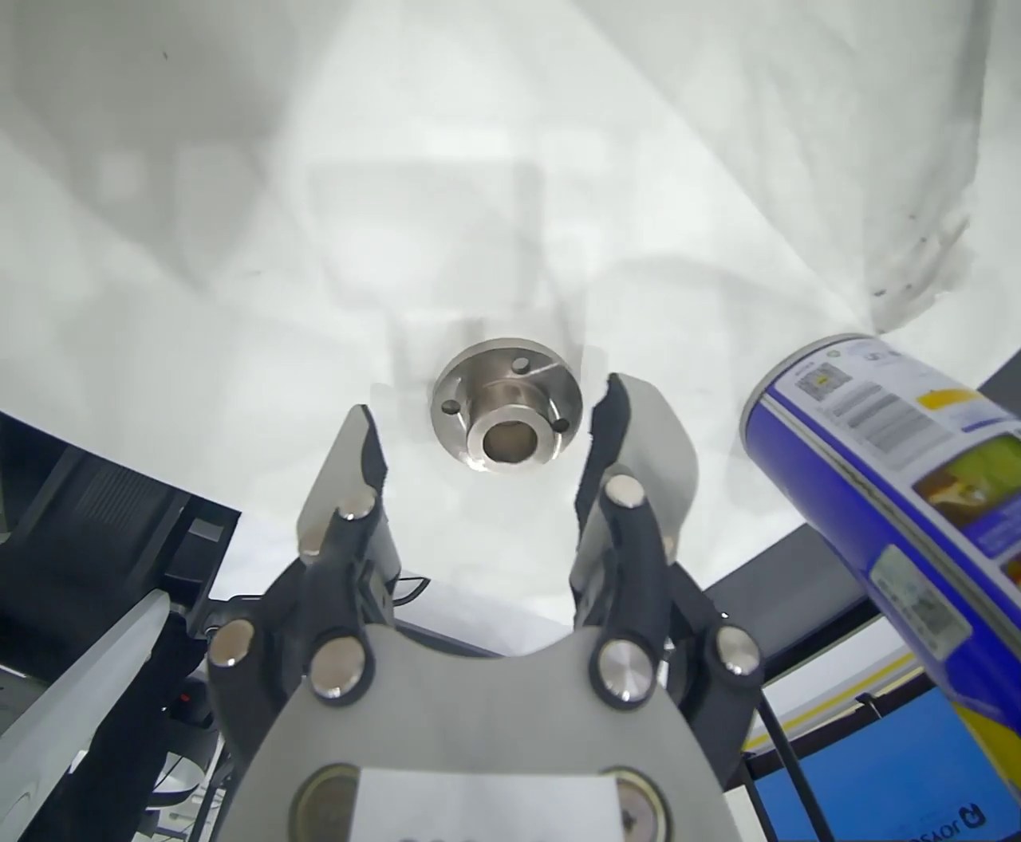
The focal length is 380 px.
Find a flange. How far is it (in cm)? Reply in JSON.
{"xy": [506, 419], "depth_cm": 12.5}
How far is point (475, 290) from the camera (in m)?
0.122
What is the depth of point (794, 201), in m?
0.108
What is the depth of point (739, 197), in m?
0.108
